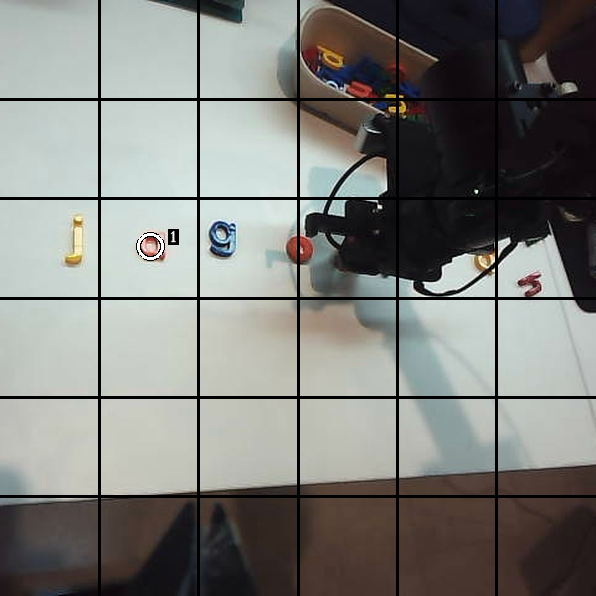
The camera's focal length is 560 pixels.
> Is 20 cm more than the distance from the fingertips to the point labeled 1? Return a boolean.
False
